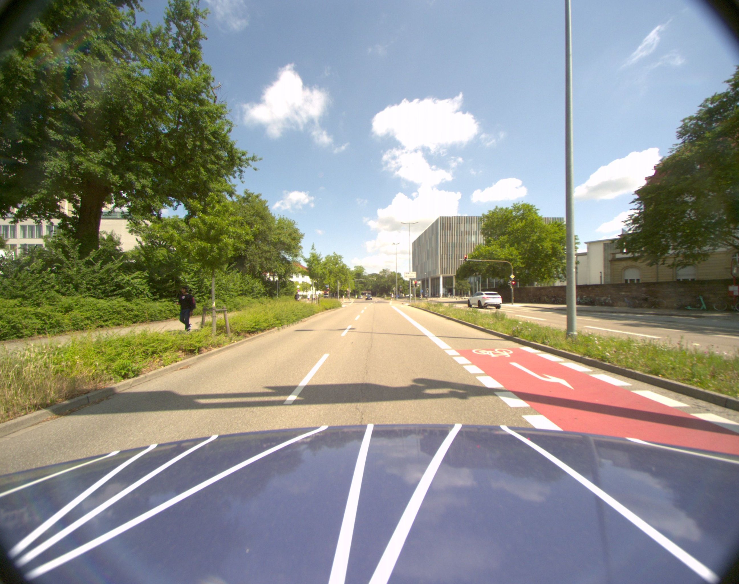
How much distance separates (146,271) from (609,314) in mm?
31027

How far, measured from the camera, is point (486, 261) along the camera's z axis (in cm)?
3483

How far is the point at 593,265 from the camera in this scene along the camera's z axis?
59121mm

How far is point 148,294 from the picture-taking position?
13116mm

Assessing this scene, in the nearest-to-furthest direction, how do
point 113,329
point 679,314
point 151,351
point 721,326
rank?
point 151,351 → point 113,329 → point 721,326 → point 679,314

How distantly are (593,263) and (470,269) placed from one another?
35820 millimetres

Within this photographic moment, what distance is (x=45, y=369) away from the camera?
4.19 m

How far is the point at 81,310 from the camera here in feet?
32.4

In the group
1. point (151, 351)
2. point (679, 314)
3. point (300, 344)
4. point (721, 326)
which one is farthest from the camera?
point (679, 314)

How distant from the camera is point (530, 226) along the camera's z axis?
36805mm

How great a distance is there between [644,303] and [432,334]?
991 inches

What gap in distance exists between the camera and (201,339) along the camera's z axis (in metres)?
6.94

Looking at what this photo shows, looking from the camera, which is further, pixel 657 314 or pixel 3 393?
pixel 657 314

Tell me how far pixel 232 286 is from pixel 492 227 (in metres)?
41.9

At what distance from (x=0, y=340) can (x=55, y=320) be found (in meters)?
1.37

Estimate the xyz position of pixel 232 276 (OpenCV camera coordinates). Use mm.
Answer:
(-12491, -1668, 23373)

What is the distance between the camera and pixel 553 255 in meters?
39.4

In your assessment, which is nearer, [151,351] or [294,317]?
[151,351]

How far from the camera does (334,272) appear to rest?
215 ft

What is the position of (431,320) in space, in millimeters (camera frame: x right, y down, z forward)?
(3492, 1439, 14931)

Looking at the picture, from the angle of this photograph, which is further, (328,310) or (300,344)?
(328,310)

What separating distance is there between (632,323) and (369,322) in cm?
1460

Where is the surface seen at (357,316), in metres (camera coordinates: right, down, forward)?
(-1.02, 1.55, 19.10)
